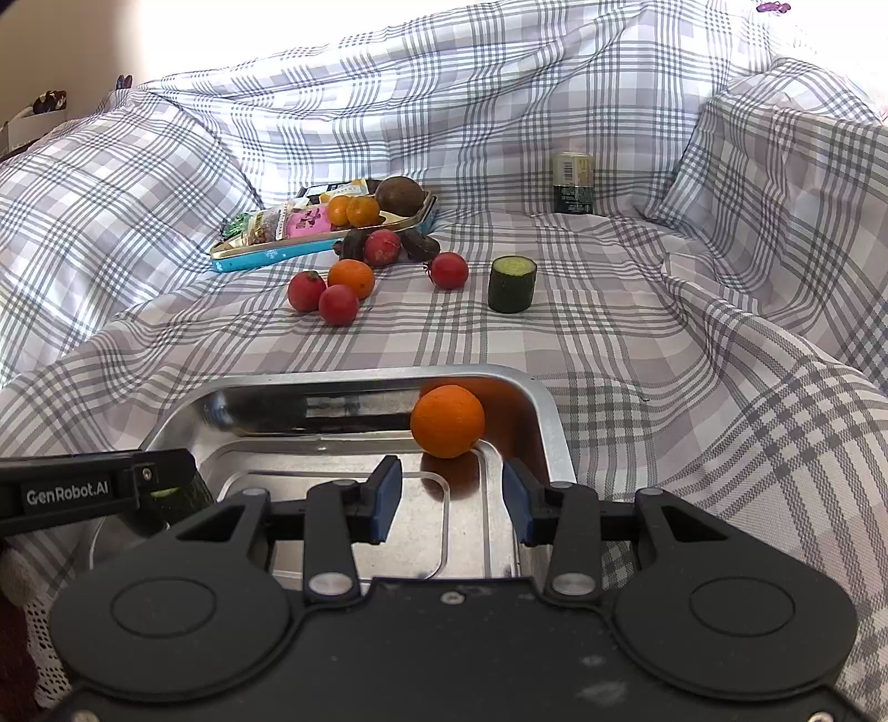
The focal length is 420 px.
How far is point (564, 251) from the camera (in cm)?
43.0
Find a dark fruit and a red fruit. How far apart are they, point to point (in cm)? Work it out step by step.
Dark fruit: pixel (399, 194), depth ≈ 48.5 cm
Red fruit: pixel (306, 286), depth ≈ 34.6 cm
Offset across the image ≈ 15.7 cm
Depth offset = 48.5 - 34.6 = 13.9 cm
Total distance = sqrt(offset across the image^2 + depth offset^2) = sqrt(15.7^2 + 13.9^2) = 21.0 cm
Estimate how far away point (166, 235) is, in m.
0.462
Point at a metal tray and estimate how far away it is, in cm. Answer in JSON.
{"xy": [284, 435], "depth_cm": 25.6}
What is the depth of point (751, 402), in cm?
13.4
